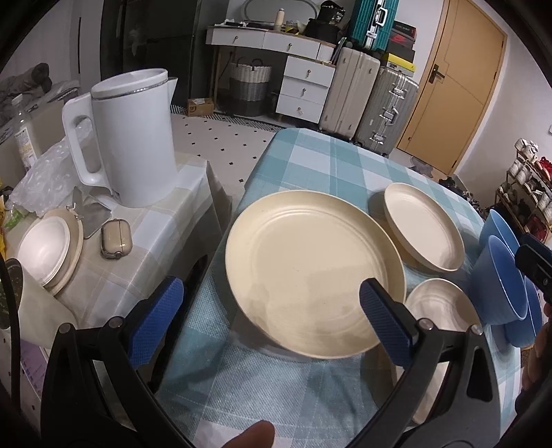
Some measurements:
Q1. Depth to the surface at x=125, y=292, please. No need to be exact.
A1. Its depth is about 28 centimeters.

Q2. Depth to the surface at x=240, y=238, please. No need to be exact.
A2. Its depth is about 25 centimeters.

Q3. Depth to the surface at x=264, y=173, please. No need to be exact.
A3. Its depth is about 39 centimeters.

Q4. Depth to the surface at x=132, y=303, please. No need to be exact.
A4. Its depth is about 29 centimeters.

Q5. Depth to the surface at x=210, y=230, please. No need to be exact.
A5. Its depth is about 64 centimeters.

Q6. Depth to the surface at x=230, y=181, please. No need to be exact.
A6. Its depth is about 121 centimeters.

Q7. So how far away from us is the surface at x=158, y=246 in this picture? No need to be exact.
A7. 37 centimeters.

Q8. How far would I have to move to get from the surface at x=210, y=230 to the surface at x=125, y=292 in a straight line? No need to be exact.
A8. Straight line: 38 centimeters.

